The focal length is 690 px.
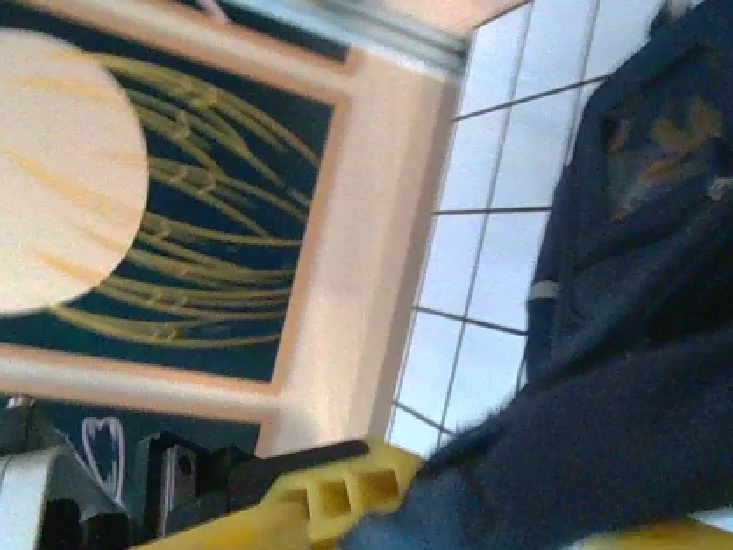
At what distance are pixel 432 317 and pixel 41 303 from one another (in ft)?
1.20

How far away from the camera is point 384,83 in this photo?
0.77m

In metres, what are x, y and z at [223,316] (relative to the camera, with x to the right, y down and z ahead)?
(-0.145, 0.042, 0.725)

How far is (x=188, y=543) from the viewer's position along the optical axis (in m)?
0.08

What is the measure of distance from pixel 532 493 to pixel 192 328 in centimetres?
65.7

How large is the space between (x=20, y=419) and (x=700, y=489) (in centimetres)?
13.8

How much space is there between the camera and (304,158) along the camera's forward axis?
74.2 cm

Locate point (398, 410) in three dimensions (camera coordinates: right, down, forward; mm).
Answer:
(34, 138, 703)

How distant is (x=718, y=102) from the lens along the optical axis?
0.33 metres

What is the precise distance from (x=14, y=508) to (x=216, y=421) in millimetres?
607

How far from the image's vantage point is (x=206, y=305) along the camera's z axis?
71.8 centimetres

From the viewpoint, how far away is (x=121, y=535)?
17.7 cm

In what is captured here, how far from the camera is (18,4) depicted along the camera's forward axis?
64.1 cm

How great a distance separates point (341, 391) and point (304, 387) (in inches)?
1.67

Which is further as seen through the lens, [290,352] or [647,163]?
[290,352]

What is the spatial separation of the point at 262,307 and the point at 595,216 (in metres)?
0.42

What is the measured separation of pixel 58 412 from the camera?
0.68 m

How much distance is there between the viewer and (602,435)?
0.09m

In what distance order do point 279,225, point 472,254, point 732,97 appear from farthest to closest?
1. point 279,225
2. point 472,254
3. point 732,97

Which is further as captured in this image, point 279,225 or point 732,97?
point 279,225

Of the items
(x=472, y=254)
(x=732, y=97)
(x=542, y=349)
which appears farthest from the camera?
(x=472, y=254)

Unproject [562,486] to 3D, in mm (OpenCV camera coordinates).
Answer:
(25, 27, 85)

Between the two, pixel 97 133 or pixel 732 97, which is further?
pixel 97 133
